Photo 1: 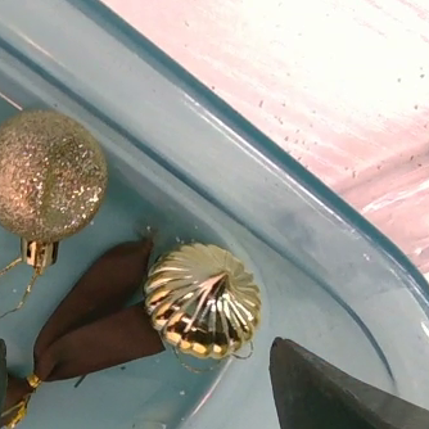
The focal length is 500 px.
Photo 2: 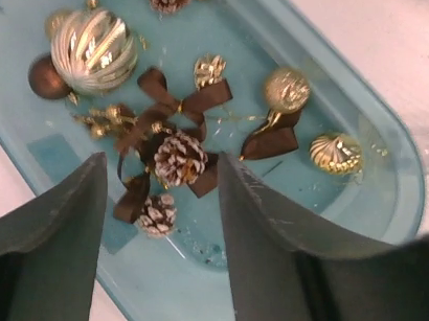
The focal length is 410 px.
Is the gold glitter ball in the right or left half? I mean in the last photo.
Right.
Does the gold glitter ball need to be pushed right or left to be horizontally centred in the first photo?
Right.
